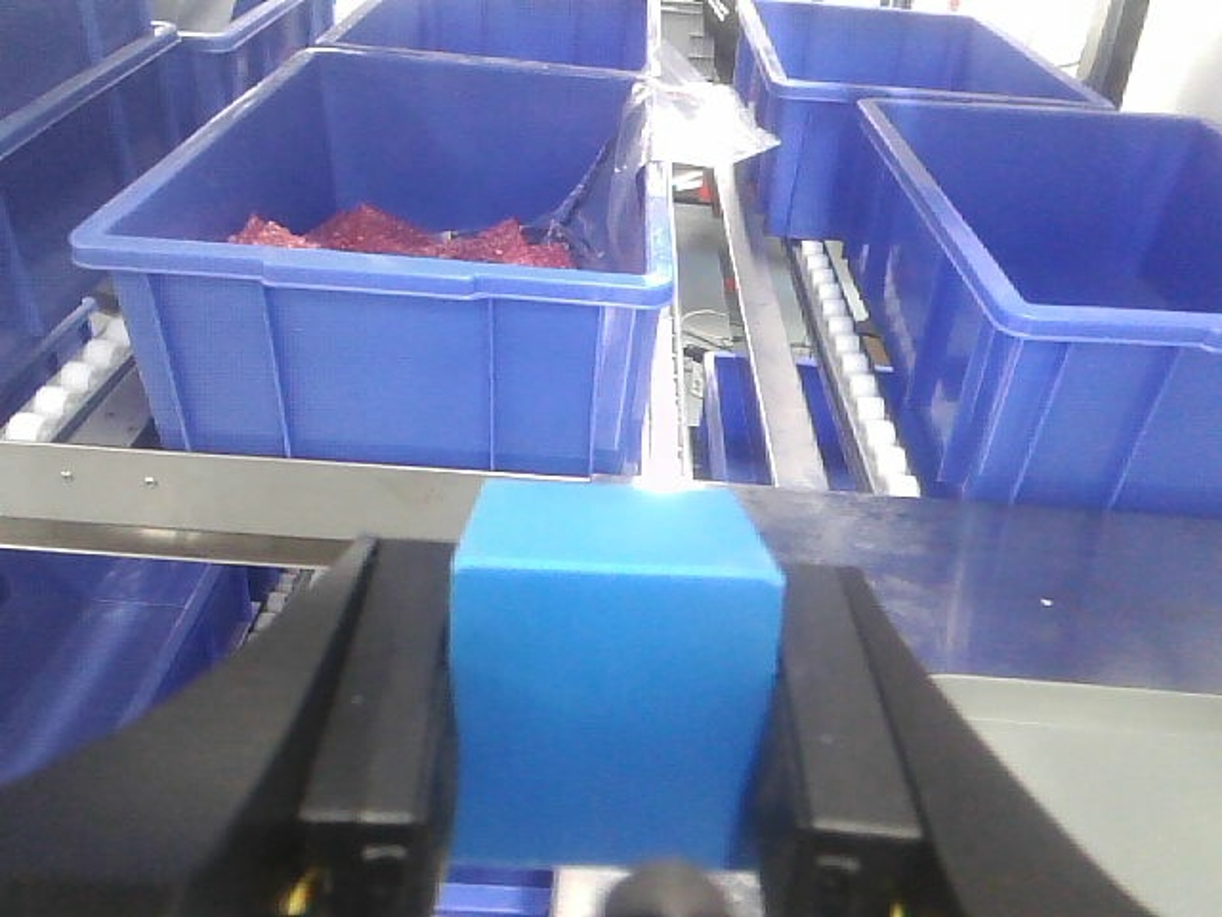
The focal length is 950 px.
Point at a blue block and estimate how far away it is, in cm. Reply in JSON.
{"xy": [617, 621], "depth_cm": 9.5}
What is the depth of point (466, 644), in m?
0.096
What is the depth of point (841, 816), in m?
0.078
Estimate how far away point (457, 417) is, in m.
0.615
